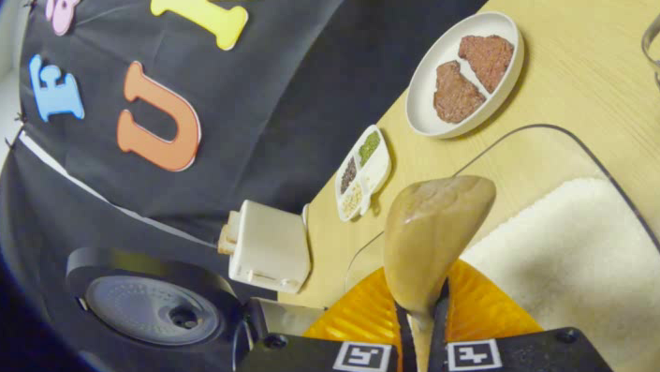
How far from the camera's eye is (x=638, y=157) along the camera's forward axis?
5.13 inches

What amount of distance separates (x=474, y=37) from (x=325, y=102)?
39.1 cm

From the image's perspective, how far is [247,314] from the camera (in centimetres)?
34.4

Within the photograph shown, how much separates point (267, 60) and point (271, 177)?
364 mm

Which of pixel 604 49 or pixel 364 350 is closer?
pixel 364 350

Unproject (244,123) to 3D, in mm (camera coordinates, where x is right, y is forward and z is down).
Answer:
(-224, 737, -169)

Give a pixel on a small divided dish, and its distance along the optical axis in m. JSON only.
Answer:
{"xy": [363, 172], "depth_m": 0.523}

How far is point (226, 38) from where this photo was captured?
596mm

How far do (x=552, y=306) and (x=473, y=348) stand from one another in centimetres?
17.1

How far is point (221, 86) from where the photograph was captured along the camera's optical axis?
67.7 cm

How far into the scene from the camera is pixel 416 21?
20.13 inches

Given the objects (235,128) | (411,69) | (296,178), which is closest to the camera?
(411,69)

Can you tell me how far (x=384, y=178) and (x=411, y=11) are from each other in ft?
1.276

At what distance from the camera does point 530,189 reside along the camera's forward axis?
0.740 ft

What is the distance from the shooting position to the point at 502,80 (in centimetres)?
25.5

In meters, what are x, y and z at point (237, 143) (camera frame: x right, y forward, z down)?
(-0.253, 0.779, -0.116)

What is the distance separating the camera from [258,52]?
61.1 centimetres

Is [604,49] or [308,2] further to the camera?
[308,2]

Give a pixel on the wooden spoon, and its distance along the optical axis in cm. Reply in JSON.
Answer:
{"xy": [438, 224], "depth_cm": 8.3}
